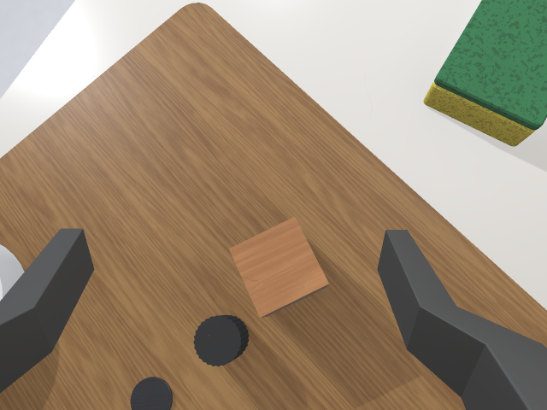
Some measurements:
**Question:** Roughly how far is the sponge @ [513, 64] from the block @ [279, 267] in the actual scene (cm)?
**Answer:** approx 18.0 centimeters

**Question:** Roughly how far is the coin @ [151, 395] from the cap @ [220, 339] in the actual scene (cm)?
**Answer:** approx 6.2 centimeters

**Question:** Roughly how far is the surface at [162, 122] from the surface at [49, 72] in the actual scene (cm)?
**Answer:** approx 10.1 centimeters

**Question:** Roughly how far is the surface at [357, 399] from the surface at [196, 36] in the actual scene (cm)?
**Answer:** approx 26.5 centimeters

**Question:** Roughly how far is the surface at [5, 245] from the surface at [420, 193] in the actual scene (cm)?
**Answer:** approx 27.5 centimeters

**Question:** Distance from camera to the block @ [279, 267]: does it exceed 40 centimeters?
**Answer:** No

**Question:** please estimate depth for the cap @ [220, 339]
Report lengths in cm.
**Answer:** Maybe 21.5 centimeters.

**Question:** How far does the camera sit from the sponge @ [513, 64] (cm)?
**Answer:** That's 23.6 centimeters.

